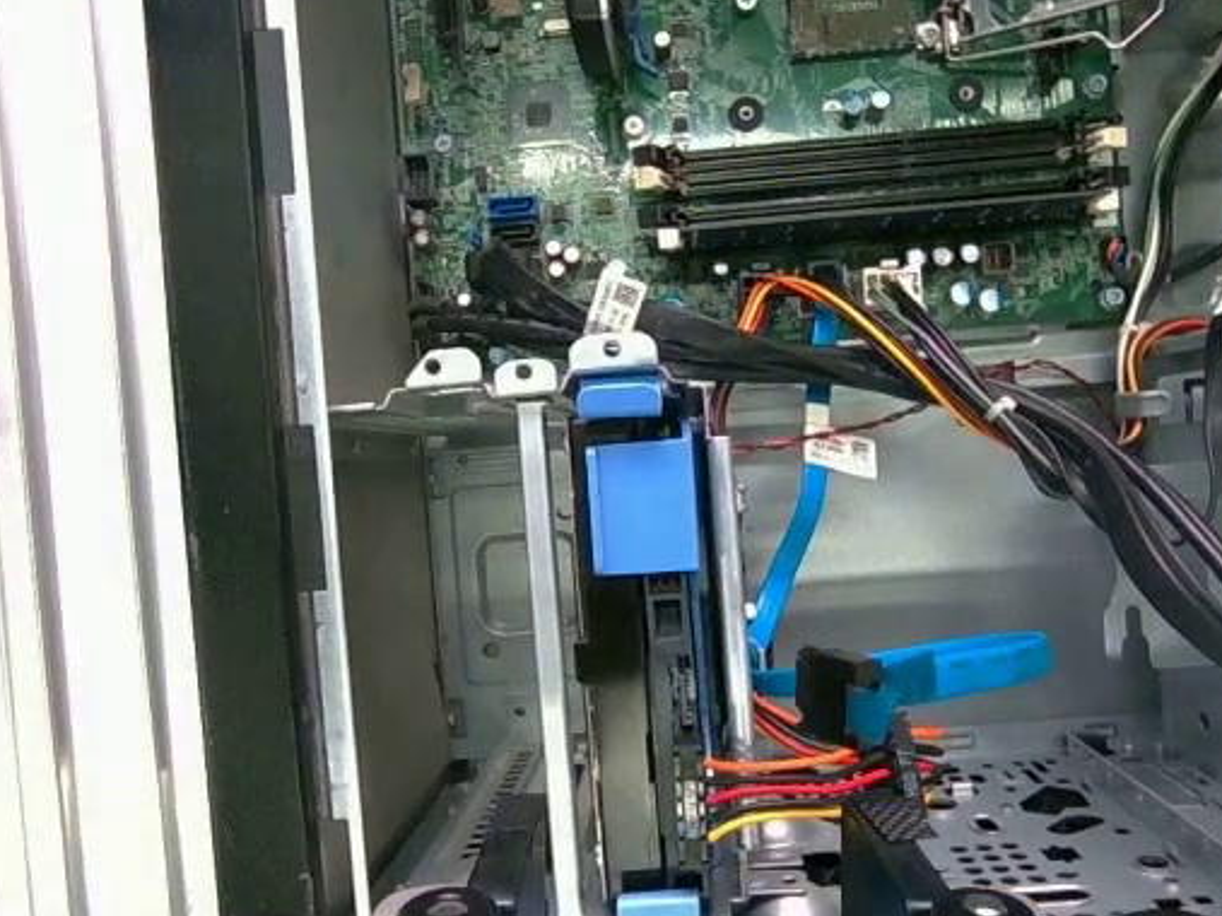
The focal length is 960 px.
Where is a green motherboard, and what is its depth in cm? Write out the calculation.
Position in the image: (767, 107)
Endpoints: (401, 102), (1114, 102)
Size in pixels = 1114 - 401 = 713 px
Actual size ≈ 24.4 cm
Depth = focal length × actual size / size in pixels = 960 × 24.4 / 713 = 32.9 cm
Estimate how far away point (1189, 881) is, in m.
0.23
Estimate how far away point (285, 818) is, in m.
0.18
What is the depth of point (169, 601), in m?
0.36
